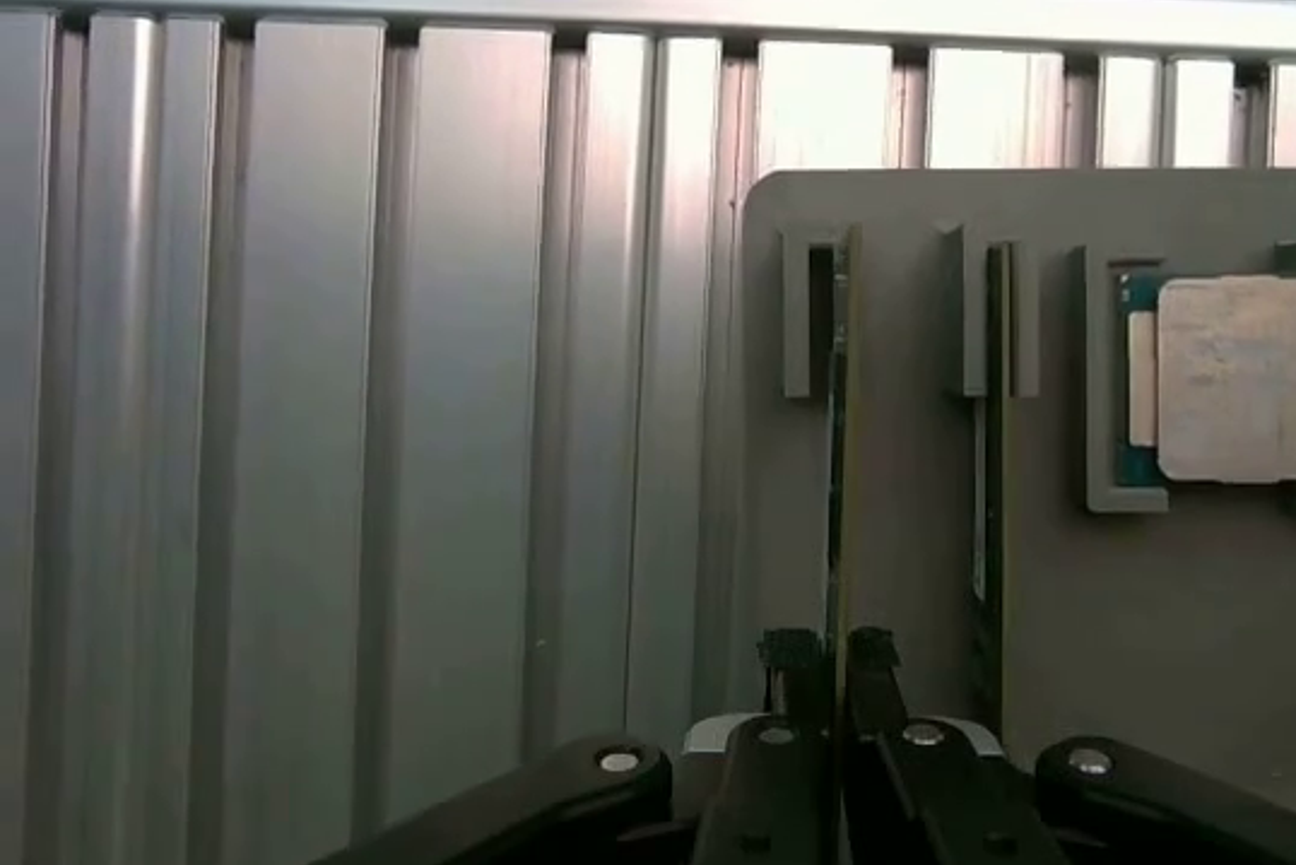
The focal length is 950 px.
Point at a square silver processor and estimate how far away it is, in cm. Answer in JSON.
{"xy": [1256, 350], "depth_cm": 19.7}
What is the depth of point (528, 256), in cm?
22.2
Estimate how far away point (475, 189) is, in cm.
22.2
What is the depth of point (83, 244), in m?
0.224
